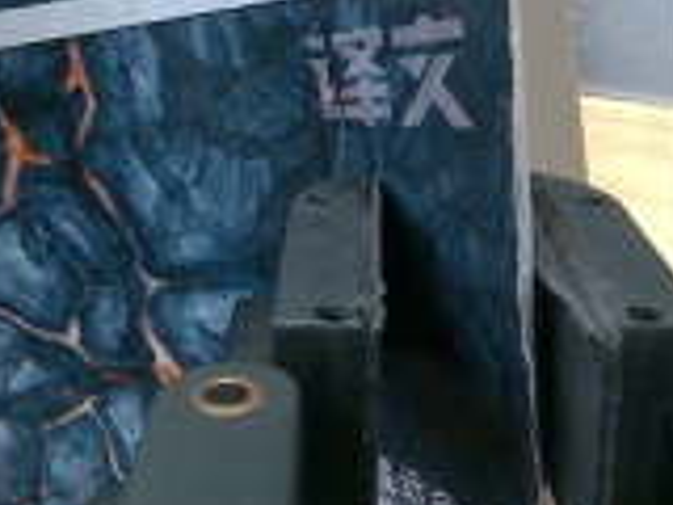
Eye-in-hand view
The cover located at x=2, y=111 lies at roughly sixteen centimetres from the camera.
In the depth comparison of the surface at x=523, y=368 and the surface at x=52, y=481, the closer one is the surface at x=523, y=368.
The distance between the lens and the surface at x=111, y=368 is seventeen centimetres.
The z-distance from the camera to the surface at x=595, y=330 is eight centimetres.
The surface at x=267, y=246 sits sixteen centimetres from the camera.
Judging by eye, the surface at x=44, y=275 is sixteen centimetres from the camera.
The distance between the camera and the surface at x=60, y=149 comes out to sixteen centimetres.
